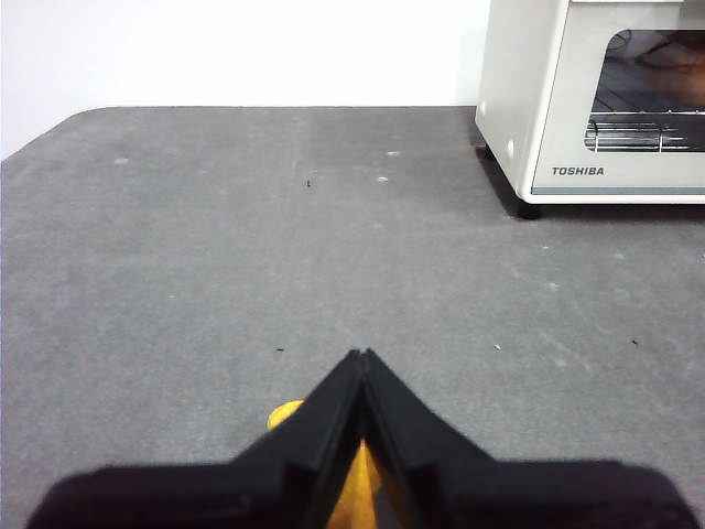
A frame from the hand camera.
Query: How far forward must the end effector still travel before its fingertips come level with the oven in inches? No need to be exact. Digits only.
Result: 11
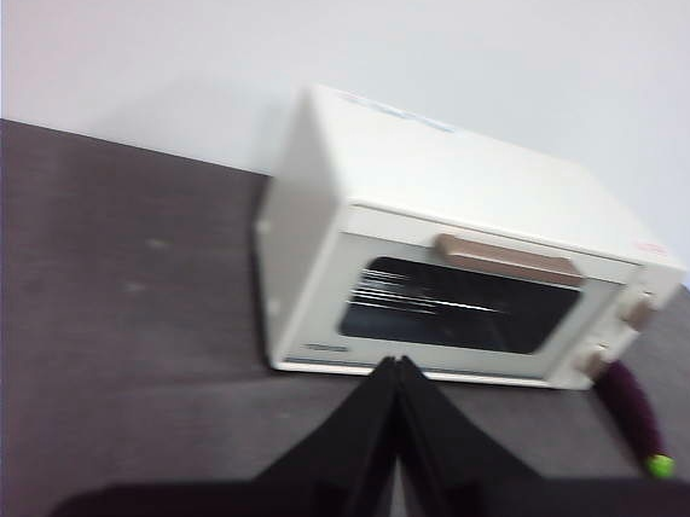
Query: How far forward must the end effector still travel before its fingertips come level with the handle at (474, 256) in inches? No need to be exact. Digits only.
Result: 11
